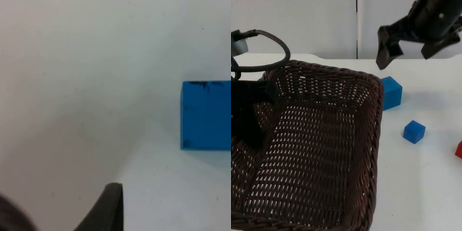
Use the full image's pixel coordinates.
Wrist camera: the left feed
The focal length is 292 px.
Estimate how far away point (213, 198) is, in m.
0.25
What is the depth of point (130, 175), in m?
0.26
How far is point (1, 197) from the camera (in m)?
0.26
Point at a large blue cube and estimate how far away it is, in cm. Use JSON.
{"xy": [217, 115], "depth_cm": 20.8}
